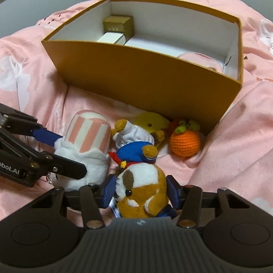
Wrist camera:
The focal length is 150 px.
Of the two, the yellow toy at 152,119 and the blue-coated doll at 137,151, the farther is the yellow toy.
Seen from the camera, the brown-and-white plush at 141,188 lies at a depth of 125 mm.
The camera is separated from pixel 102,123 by 190 mm.
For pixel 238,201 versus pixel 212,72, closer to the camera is pixel 238,201.
